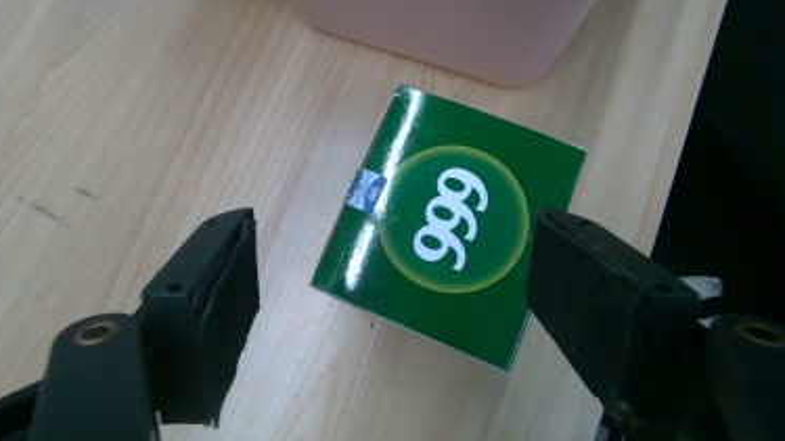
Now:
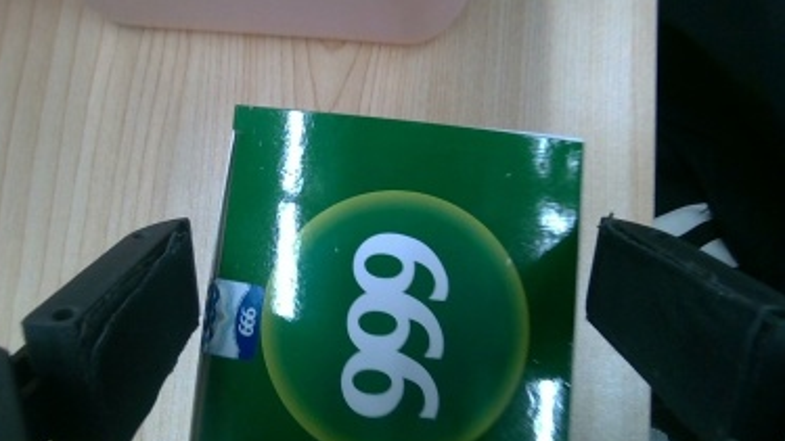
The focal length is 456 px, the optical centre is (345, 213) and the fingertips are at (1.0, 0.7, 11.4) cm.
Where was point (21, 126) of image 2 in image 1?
[237, 76]
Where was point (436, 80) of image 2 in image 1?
[516, 114]
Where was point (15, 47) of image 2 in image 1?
[247, 28]
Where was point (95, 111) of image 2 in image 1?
[284, 78]
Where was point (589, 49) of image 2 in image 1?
[635, 120]
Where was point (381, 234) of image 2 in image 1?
[458, 168]
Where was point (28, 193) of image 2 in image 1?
[228, 118]
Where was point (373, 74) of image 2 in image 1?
[474, 100]
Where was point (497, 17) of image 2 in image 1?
[572, 84]
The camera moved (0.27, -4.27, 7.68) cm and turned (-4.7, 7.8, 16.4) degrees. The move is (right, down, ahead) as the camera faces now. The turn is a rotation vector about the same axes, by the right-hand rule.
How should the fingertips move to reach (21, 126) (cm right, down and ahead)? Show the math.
Same point in image 1: (237, 76)
Lens distortion: small
With the camera's turn undone = (237, 76) rotated by (4.7, -7.8, -16.4) degrees = (122, 75)
Disparity in x = 122 - 21 = 101 px
Pixels from centre = 122 - 345 = -223 px
Depth = (focal length * move right - pixels from centre * move ahead) / disparity = (456 * 0.27 - (-223) * 7.68) / 101 = (123.12 - (-1712.64)) / 101 = 1835.76 / 101 = 18.2 cm
Right of the camera = (x - centre x) * depth / focal length = (21 - 345) * 18.2 / 456 = -12.9 cm
Down from the camera = (y - centre y) * depth / focal length = (126 - 213) * 18.2 / 456 = -3.5 cm
Offset = (right, down, depth) - fingertips = (-12.9, -3.5, 18.2) - (1.0, 0.7, 11.4) = (-13.9, -4.2, 6.8) cm
Between the fingers? no
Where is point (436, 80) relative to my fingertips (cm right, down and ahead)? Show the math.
Same point in image 1: (516, 114)
Lens distortion: small
With the camera's turn undone = (516, 114) rotated by (4.7, -7.8, -16.4) degrees = (413, 43)
Disparity in y = 43 - 80 = -37 px
Pixels from centre = 43 - 213 = -170 px
Depth = (focal length * move down - pixels from centre * move ahead) / disparity = (456 * (-4.27) - (-170) * 7.68) / (-37) = (-1947.12 - (-1305.6)) / (-37) = -641.52 / (-37) = 17.3 cm
Right of the camera = (x - centre x) * depth / focal length = (436 - 345) * 17.3 / 456 = 3.5 cm
Down from the camera = (y - centre y) * depth / focal length = (80 - 213) * 17.3 / 456 = -5.0 cm
Offset = (right, down, depth) - fingertips = (3.5, -5.0, 17.3) - (1.0, 0.7, 11.4) = (2.5, -5.7, 5.9) cm
Between the fingers? no
